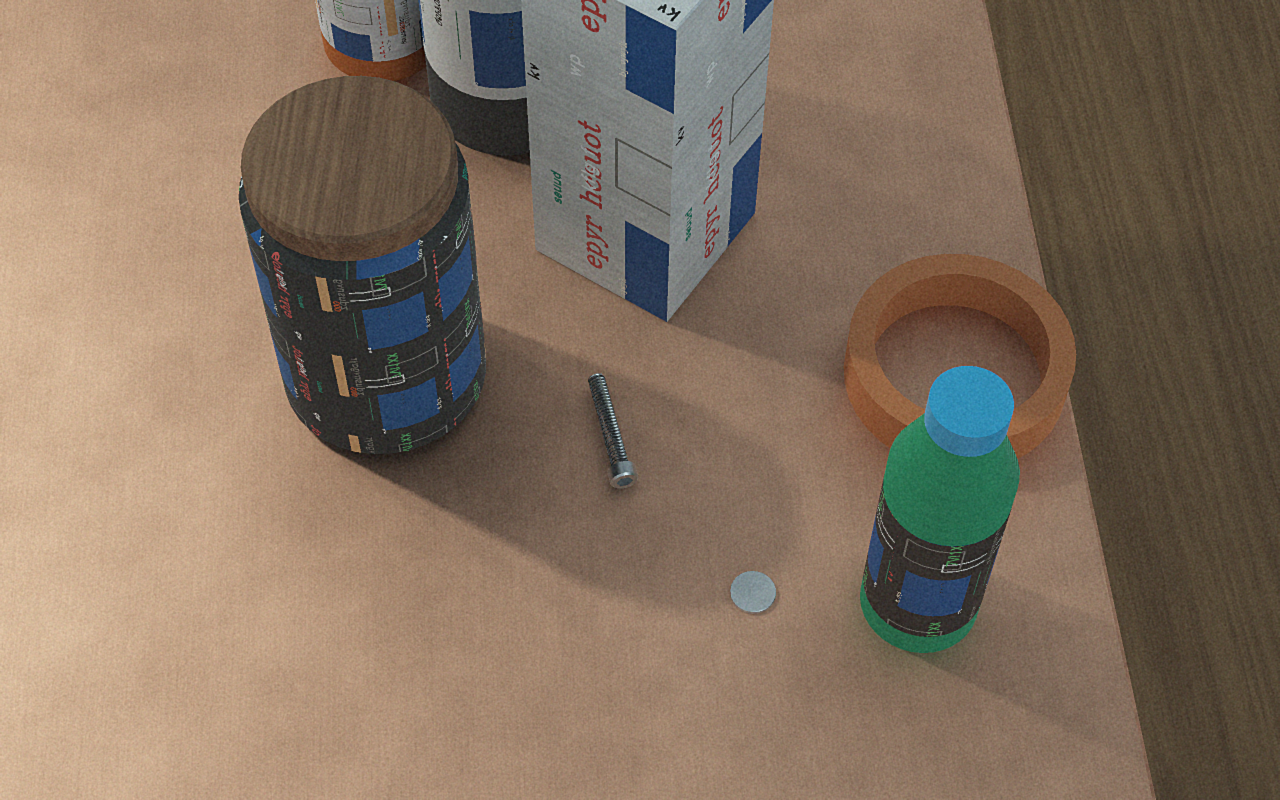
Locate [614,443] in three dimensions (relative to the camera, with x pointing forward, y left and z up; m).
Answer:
(0.893, 0.011, -0.019)

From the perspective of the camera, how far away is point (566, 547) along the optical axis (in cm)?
87.7

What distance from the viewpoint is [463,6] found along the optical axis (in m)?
0.909

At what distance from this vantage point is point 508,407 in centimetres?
91.4

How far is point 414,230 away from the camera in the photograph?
2.569 feet

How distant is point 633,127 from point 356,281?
5.26 inches

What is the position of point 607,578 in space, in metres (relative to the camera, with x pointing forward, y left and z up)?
(0.870, 0.014, -0.074)

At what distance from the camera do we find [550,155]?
0.893 metres

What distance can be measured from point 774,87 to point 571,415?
21.1 centimetres

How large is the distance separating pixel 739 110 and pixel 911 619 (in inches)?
8.89

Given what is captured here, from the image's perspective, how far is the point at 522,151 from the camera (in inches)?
38.94

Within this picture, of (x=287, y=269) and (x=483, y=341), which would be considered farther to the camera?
(x=483, y=341)

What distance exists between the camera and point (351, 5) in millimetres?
971

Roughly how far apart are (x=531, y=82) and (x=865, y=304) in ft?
0.583

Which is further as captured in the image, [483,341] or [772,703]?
[483,341]

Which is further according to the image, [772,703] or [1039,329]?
[1039,329]

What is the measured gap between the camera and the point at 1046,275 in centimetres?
209.2
